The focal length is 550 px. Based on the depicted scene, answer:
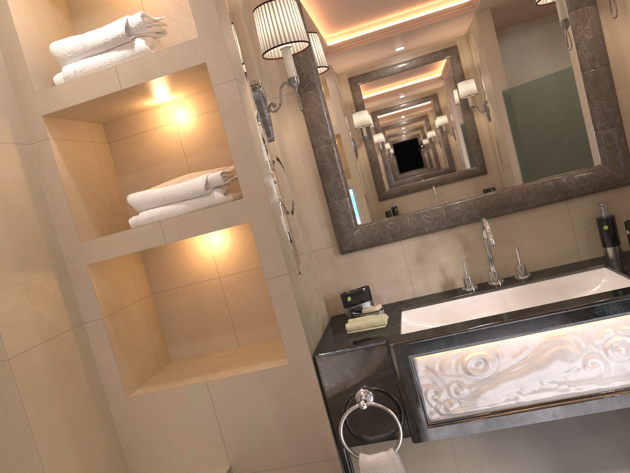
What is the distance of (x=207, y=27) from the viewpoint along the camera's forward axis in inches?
67.4

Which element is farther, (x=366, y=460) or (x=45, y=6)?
(x=45, y=6)

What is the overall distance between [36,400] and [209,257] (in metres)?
0.82

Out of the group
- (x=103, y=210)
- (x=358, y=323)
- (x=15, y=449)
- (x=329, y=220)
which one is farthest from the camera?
(x=329, y=220)

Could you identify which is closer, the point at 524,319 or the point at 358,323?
the point at 524,319

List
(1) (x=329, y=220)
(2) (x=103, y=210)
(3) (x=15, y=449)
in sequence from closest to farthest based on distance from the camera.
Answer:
(3) (x=15, y=449) → (2) (x=103, y=210) → (1) (x=329, y=220)

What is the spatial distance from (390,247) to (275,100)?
0.76 metres

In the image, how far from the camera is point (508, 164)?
207 cm

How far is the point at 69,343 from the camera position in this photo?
1811mm

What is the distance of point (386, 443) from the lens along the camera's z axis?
7.29ft

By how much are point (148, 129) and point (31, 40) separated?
0.50 m

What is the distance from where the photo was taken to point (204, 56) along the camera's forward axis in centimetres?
172

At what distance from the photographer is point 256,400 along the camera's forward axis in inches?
72.5

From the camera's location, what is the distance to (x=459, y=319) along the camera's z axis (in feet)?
6.71

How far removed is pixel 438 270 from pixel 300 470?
92 cm

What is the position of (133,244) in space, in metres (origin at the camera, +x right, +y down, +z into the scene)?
(-0.61, 0.03, 1.84)

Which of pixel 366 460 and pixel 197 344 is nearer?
pixel 366 460

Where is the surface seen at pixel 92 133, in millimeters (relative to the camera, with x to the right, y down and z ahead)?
(-864, -398, 2118)

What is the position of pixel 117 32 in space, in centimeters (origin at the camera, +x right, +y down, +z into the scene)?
(-64, -66, 176)

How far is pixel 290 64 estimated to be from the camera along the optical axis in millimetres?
1904

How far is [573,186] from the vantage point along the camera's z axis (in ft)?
6.64

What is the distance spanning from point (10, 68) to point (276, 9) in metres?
0.92

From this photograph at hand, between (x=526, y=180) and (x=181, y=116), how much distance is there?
1355 millimetres
